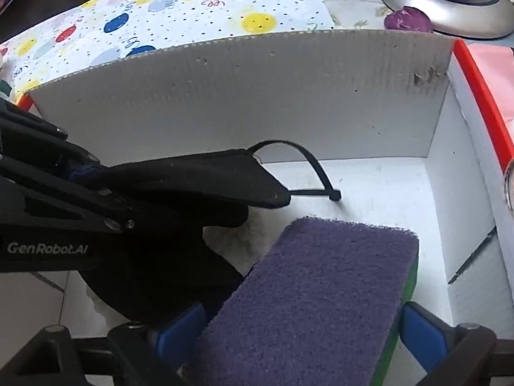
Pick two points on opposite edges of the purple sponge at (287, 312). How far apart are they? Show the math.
True span: about 6.4 cm
Endpoints: (224, 304), (395, 327)
Span in the image = sqrt((395 - 224)^2 + (327 - 304)^2) = 173 px
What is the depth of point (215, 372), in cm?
11.5
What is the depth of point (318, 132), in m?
0.229
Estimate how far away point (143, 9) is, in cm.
39.9
